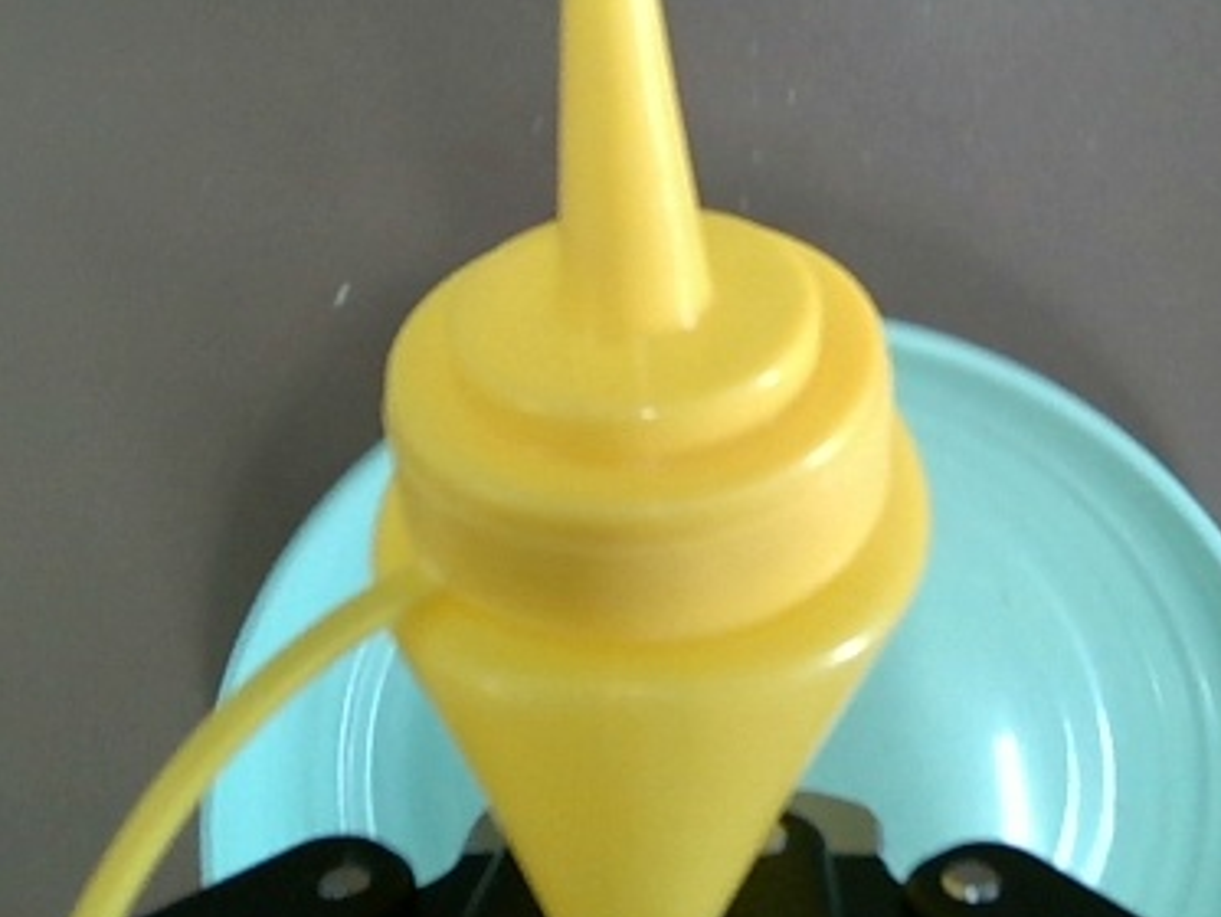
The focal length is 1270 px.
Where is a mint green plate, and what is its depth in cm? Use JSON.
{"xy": [1081, 699], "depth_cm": 23.8}
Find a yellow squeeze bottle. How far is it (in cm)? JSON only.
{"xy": [659, 492], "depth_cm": 9.0}
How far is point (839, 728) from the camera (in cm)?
24.1
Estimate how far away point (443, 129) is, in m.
0.231
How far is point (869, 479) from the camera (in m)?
0.099
